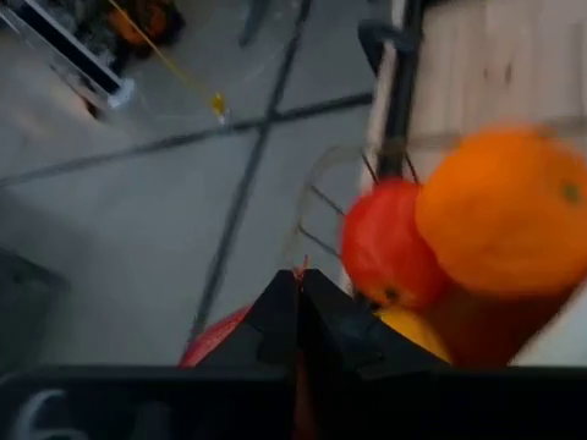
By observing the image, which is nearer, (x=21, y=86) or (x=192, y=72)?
(x=192, y=72)

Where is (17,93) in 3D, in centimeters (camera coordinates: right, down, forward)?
(-289.1, -133.0, 394.2)

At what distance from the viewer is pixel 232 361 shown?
5.9cm

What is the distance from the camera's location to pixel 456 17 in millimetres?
436

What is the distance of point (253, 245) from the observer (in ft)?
5.227

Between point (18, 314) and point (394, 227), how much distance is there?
2.679 m

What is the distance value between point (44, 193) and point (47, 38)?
1.144 meters

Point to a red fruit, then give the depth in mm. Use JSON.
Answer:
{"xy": [387, 248], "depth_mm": 206}

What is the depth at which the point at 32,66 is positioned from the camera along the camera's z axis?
3845mm

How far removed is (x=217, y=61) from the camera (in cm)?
259.3

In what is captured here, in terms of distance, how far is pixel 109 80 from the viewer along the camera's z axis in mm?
3061

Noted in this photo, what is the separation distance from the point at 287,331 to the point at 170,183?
218.3cm

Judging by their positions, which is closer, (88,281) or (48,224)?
(88,281)

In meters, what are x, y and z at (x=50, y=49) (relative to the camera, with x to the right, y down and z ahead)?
(-1.794, -1.263, 2.798)

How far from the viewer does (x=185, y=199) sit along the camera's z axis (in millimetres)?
1993

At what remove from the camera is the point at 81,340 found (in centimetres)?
185.2

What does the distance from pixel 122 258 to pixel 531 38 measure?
6.601 ft

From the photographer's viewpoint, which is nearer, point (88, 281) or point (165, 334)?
point (165, 334)
